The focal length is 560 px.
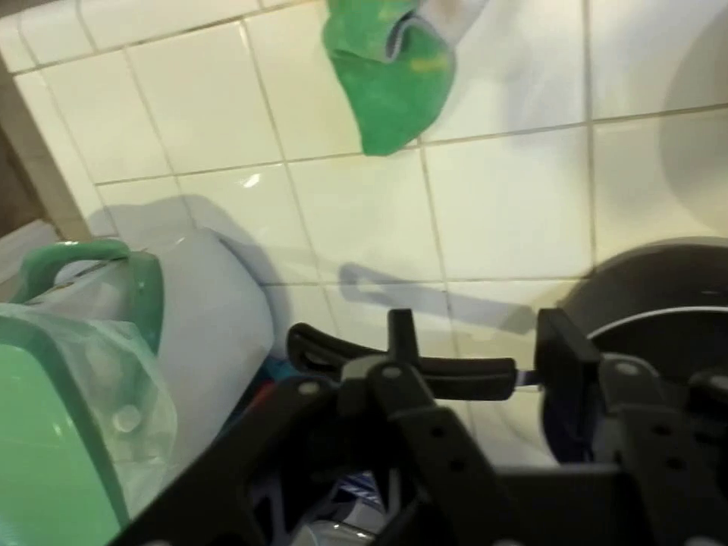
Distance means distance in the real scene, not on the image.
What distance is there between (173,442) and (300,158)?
0.228 meters

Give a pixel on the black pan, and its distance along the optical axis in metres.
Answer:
(723, 342), 0.376 metres

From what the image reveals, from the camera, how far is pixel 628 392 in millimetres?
114

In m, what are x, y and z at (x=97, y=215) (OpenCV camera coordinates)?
(-0.266, -0.057, 0.564)

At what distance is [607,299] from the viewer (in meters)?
0.348

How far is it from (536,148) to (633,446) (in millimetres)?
309

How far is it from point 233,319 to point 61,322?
0.160 m

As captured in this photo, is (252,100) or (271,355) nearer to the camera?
(252,100)

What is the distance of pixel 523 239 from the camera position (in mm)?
408

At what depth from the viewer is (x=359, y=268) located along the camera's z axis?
18.81 inches

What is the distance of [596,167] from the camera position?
0.363m

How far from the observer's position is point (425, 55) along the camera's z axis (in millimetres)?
336

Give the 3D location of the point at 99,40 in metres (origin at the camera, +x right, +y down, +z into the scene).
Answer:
(-0.210, -0.185, 0.451)

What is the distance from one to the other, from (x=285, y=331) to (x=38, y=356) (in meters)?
0.256

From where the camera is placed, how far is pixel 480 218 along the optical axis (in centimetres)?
41.2

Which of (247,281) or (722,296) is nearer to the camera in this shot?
(722,296)

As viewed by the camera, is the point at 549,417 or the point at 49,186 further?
the point at 49,186

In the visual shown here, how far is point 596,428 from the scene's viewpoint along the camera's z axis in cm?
12.5
